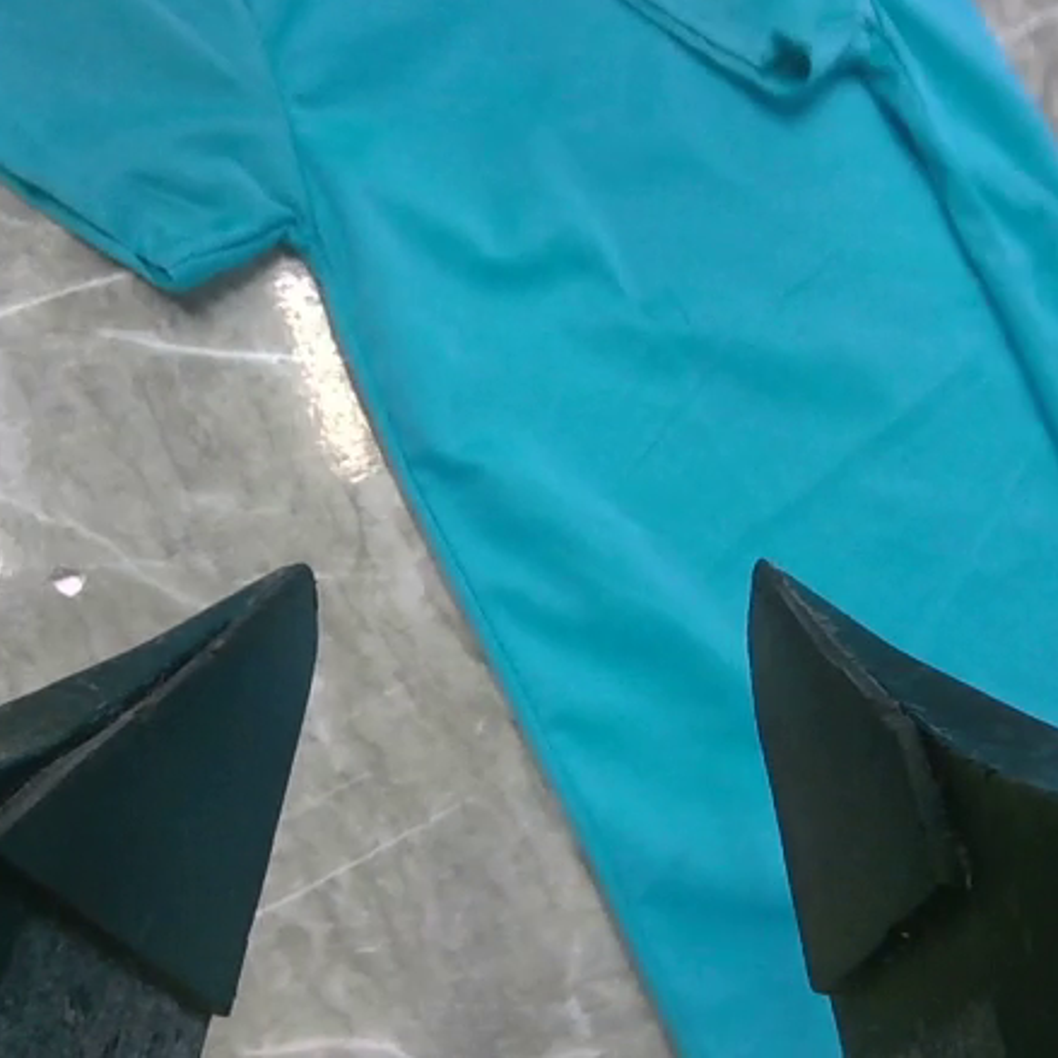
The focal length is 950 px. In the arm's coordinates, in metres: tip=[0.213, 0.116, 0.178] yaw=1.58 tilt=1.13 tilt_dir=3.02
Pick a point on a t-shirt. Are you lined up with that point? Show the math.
T-shirt: pixel (695, 227)
Going straight down, the gripper lands at: (405, 649)
Error right in the image ≈ 0.107 m
Error up in the image ≈ 0.168 m
Image right, in the arm's axes = (cos(yaw), sin(yaw)) = (cos(1.58), sin(1.58)) = (-0.009, 1.000)
Image up, in the arm's axes = (-sin(yaw), cos(yaw)) = (-1.000, -0.009)
Move = error right * image right + error up * image up = 0.107 * (-0.009, 1.000) + 0.168 * (-1.000, -0.009) = (-0.169, 0.105) m
Target = tip + move = (0.213, 0.116) + (-0.169, 0.105) = (0.044, 0.221) m
Distance to move = sqrt((-0.169)^2 + 0.105^2) = 0.199 m
Lined up (within 0.02 m)? 0.199 >= 0.02, so no
